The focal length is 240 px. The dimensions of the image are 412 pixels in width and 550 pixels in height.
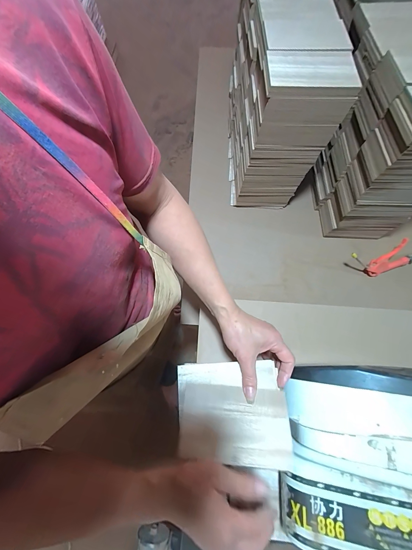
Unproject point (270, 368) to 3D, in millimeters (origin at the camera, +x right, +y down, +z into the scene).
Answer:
(105, 151, 420)

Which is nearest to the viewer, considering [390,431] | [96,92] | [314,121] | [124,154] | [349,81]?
[96,92]

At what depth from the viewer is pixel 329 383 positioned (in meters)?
0.392

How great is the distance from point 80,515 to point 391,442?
1.292 ft

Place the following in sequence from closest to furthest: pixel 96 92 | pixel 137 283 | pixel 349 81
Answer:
pixel 96 92 → pixel 137 283 → pixel 349 81

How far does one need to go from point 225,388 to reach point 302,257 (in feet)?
1.572

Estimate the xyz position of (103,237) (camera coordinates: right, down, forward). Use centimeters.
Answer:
(-9.4, -3.6, 21.1)

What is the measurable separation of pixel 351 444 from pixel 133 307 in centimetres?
33.4

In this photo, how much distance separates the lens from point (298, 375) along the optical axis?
0.419 m

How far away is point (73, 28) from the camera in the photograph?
14.6 centimetres

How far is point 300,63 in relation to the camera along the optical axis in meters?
0.418

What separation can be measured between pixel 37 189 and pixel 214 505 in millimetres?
383

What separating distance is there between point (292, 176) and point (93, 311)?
0.605 meters

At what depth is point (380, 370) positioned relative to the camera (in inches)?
14.89

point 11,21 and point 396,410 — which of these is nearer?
point 11,21

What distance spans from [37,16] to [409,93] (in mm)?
546

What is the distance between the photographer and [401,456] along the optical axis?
331 mm

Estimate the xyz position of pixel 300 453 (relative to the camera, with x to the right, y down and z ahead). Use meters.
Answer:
(0.139, 0.261, 0.387)

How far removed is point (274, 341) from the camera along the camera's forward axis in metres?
0.405

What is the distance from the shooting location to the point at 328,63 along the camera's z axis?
424 millimetres

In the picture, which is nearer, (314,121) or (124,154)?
(124,154)

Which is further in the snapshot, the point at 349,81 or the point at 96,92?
the point at 349,81

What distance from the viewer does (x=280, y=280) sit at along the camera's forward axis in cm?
71.0
